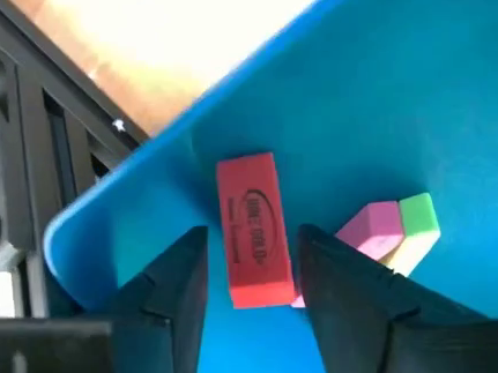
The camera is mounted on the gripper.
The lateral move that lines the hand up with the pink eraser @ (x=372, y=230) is 42 mm right.
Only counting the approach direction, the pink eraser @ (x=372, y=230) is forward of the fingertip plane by 14 mm.
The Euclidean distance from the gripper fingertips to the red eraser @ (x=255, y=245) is 4 mm.
